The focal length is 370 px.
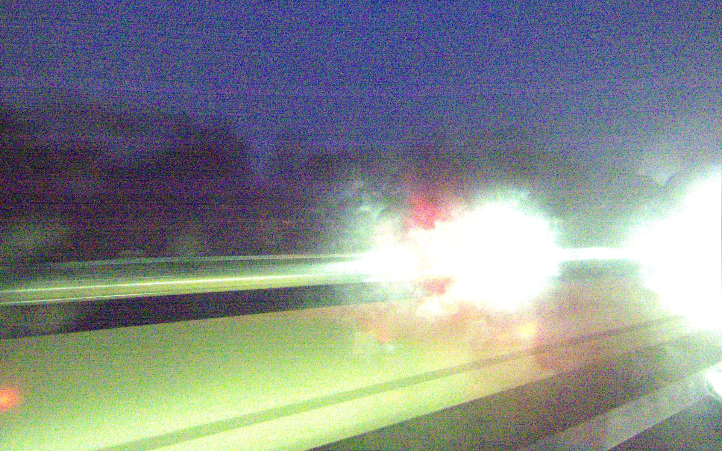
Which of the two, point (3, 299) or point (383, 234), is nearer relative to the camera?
point (3, 299)

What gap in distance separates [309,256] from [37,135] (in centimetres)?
2448

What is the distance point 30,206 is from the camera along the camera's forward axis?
29.1 meters

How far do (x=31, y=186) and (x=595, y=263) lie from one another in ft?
128

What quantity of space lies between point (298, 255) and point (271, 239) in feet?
15.9

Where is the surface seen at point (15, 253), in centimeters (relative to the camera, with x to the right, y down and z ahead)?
(-2151, 150, 2286)

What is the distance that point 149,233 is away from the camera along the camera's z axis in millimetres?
29528

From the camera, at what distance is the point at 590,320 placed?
179 inches

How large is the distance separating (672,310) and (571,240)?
58.9 m

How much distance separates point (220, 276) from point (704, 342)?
53.7ft

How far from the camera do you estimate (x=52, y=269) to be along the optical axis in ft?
73.7

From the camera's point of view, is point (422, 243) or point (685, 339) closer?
point (685, 339)

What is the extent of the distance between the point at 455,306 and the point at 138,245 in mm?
30471

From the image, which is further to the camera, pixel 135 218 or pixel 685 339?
pixel 135 218

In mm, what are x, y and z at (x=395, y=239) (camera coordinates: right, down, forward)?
(3588, 1262, 41470)

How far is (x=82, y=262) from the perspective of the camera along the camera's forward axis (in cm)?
2323

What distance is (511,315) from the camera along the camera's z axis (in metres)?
3.80

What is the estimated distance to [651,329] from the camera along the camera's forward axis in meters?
5.18

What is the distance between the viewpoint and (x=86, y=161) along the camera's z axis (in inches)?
1264

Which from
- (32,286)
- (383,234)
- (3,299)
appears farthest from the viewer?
(383,234)

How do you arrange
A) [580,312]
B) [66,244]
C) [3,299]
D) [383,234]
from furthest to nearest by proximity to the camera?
[383,234] → [66,244] → [3,299] → [580,312]

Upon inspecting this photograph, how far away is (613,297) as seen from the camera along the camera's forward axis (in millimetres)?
4845

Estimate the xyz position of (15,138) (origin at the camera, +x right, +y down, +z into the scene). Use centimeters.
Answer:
(-2696, -667, 2863)
